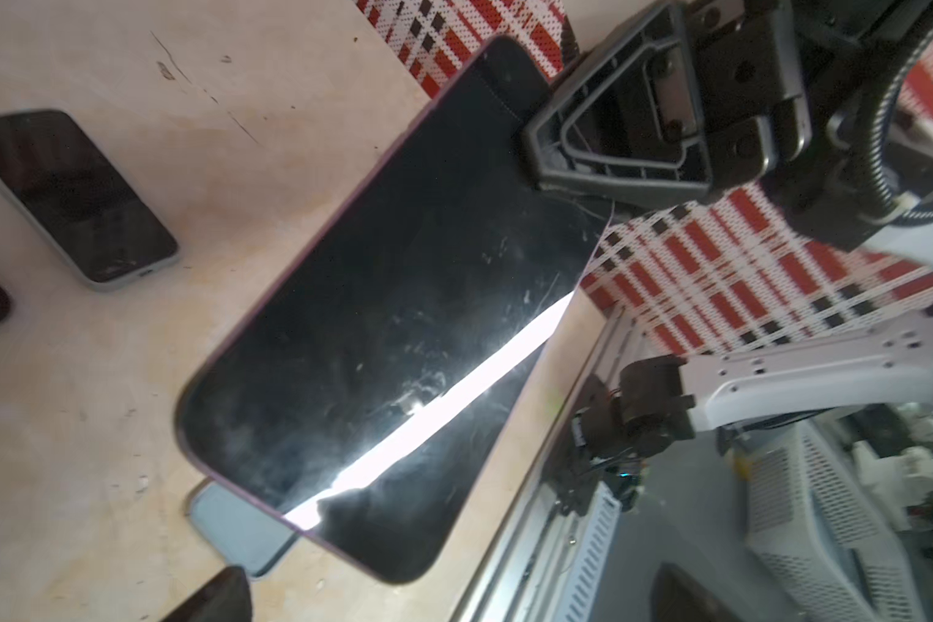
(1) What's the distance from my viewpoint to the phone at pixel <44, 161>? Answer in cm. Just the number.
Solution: 31.9
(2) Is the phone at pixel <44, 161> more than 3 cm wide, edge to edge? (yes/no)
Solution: yes
